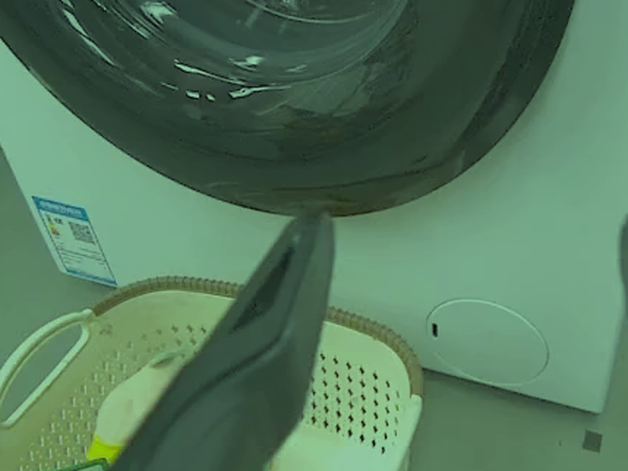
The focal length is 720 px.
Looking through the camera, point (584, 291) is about 54.5 cm away.
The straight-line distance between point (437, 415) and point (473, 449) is 4.9 cm.
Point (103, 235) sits 79.2 cm from the camera.
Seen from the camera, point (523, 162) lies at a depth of 49.3 cm.
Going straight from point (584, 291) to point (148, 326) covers 37.8 cm.
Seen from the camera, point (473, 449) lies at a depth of 66.4 cm.
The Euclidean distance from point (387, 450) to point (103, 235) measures 36.6 cm.
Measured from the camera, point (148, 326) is 67.4 cm away.
